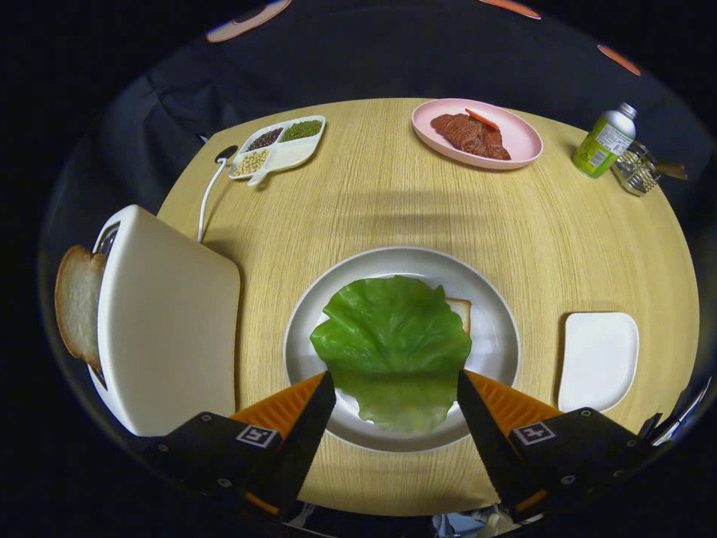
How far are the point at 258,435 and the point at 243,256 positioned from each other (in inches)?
10.60

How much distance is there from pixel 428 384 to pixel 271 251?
241mm

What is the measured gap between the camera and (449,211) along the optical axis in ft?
0.871

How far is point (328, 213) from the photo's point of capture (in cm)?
29.5

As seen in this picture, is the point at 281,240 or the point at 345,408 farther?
the point at 281,240

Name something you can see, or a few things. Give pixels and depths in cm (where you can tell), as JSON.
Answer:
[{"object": "toaster", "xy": [162, 321]}, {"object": "bread", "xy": [460, 311], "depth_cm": 20.1}, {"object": "leafy greens", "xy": [392, 340], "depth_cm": 19.4}, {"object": "plate", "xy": [494, 329], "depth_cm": 19.1}]

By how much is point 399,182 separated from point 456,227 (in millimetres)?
103

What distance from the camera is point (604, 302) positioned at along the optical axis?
0.584 ft

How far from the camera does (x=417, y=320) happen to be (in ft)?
0.643

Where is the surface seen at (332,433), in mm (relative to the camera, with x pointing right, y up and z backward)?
(-30, -166, -171)

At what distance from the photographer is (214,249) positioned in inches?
12.32

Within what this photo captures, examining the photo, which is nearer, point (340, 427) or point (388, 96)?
point (340, 427)

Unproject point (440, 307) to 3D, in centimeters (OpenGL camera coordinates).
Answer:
(6.9, -3.7, -19.7)

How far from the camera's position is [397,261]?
0.752ft

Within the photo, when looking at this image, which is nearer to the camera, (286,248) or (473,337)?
(473,337)

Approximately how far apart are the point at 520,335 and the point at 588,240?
0.184m

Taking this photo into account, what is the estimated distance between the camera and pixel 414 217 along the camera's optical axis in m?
0.271

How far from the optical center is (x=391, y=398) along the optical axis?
7.17 inches
